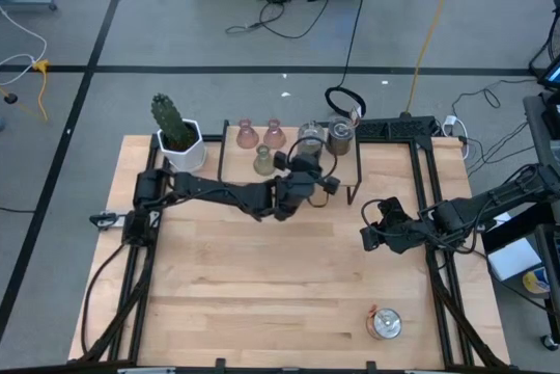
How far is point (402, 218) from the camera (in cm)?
80.8
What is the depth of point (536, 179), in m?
0.69
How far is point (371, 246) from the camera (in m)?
0.77
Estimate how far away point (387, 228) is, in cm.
80.6
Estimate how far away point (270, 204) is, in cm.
77.6
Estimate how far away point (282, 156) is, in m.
0.84
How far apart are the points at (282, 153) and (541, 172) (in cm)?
59.4
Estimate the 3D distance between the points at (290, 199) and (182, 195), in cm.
23.3
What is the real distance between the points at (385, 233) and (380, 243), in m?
0.04
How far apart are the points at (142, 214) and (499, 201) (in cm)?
80.5
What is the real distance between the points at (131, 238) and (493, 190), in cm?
89.9
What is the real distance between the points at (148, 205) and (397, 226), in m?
0.53
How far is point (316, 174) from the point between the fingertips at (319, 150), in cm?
9.4
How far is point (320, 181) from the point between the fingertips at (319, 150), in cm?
10.1
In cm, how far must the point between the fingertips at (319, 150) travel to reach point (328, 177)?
10.8
